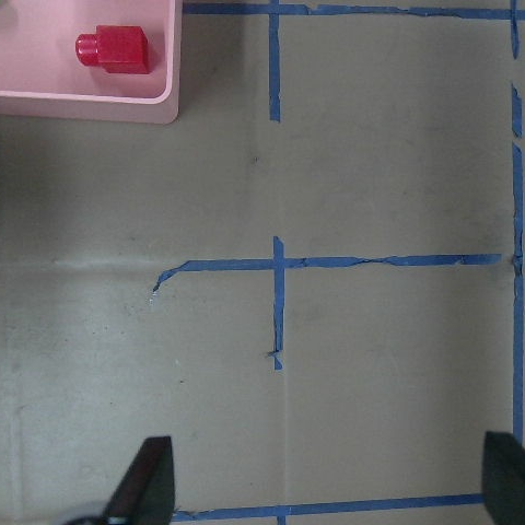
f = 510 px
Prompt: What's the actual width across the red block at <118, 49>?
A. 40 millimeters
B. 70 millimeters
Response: A.

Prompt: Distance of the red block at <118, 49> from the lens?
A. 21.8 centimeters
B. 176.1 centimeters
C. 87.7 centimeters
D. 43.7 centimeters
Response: D.

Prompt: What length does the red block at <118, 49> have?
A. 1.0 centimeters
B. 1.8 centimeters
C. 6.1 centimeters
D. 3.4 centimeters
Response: C.

